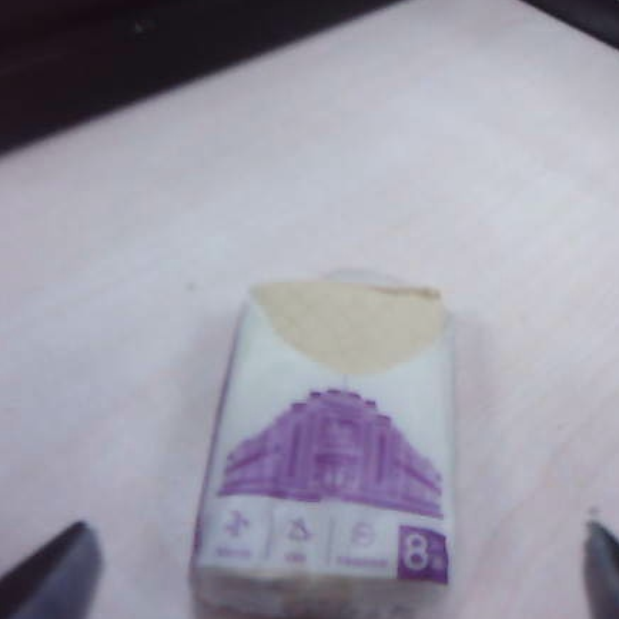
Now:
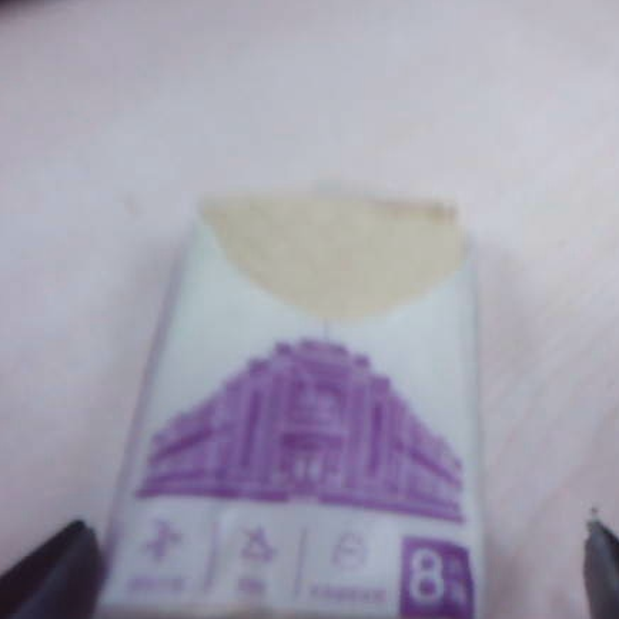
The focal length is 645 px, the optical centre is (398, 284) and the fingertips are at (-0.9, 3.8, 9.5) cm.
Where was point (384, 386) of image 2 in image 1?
[386, 421]
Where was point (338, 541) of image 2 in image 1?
[355, 527]
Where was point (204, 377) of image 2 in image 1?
[261, 414]
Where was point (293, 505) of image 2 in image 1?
[324, 503]
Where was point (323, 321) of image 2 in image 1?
[342, 375]
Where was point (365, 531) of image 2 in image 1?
[374, 521]
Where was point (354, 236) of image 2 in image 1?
[367, 312]
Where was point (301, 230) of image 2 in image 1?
[329, 308]
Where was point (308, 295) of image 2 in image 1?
[336, 355]
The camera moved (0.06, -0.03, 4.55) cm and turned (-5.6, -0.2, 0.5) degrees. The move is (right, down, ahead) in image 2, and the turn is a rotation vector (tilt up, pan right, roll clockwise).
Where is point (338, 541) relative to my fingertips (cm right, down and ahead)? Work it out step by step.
Same point in image 1: (355, 527)
Lens distortion: small
Without the rotation = (355, 527) rotated by (5.6, 0.2, -0.5) degrees = (360, 458)
Shift in y = 458 - 541 = -83 px
Pixels from centre = 458 - 284 = 174 px
Depth = (focal length * move down - pixels from centre * move ahead) / shift = (645 * (-0.03) - 174 * 4.55) / (-83) = (-19.35 - 791.7) / (-83) = -811.05 / (-83) = 9.8 cm
Right of the camera = (x - centre x) * depth / focal length = (338 - 398) * 9.8 / 645 = -0.9 cm
Down from the camera = (y - centre y) * depth / focal length = (541 - 284) * 9.8 / 645 = 3.9 cm
Offset = (right, down, depth) - fingertips = (-0.9, 3.9, 9.8) - (-0.9, 3.8, 9.5) = (0.0, 0.1, 0.3) cm
Between the fingers? yes
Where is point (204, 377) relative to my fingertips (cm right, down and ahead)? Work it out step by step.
Same point in image 1: (261, 414)
Lens distortion: small
Without the rotation = (261, 414) rotated by (5.6, 0.2, -0.5) degrees = (266, 351)
Shift in x = 266 - 204 = 62 px
Pixels from centre = 266 - 398 = -132 px
Depth = (focal length * move right - pixels from centre * move ahead) / shift = (645 * 0.06 - (-132) * 4.55) / 62 = (38.7 - (-600.6)) / 62 = 639.3 / 62 = 10.3 cm
Right of the camera = (x - centre x) * depth / focal length = (204 - 398) * 10.3 / 645 = -3.1 cm
Down from the camera = (y - centre y) * depth / focal length = (377 - 284) * 10.3 / 645 = 1.5 cm
Offset = (right, down, depth) - fingertips = (-3.1, 1.5, 10.3) - (-0.9, 3.8, 9.5) = (-2.2, -2.3, 0.8) cm
Between the fingers? no
